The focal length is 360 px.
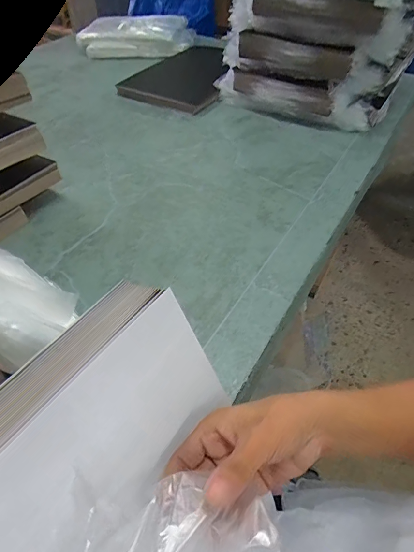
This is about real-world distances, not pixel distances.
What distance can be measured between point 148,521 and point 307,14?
889 millimetres

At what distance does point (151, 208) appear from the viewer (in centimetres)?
62.9

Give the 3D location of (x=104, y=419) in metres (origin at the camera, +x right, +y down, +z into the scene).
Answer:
(-0.071, 0.099, 0.247)

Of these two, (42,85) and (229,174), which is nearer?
(229,174)

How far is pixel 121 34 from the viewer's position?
1.213m

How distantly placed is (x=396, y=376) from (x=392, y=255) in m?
0.654

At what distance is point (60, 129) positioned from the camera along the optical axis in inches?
33.40

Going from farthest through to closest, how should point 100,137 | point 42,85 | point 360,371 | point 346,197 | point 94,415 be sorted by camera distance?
point 360,371
point 42,85
point 100,137
point 346,197
point 94,415

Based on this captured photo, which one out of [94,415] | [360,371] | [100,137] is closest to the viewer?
[94,415]

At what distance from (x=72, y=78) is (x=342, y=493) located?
122.1cm

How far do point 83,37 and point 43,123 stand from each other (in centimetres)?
56.5

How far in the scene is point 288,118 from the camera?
2.781 feet

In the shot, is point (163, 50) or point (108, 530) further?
point (163, 50)

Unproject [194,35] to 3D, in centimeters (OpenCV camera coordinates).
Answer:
(-4.8, -90.6, 134.2)

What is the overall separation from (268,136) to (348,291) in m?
1.039

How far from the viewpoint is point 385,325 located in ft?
4.895

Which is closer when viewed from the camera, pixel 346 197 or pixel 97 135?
pixel 346 197

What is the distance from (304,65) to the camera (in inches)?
28.99

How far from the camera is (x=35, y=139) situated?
0.554 meters

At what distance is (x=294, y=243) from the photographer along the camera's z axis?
22.05 inches

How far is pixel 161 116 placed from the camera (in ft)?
2.959

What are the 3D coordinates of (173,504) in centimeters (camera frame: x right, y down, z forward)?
(-2.1, 14.3, 22.4)

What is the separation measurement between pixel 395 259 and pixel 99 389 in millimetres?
1805
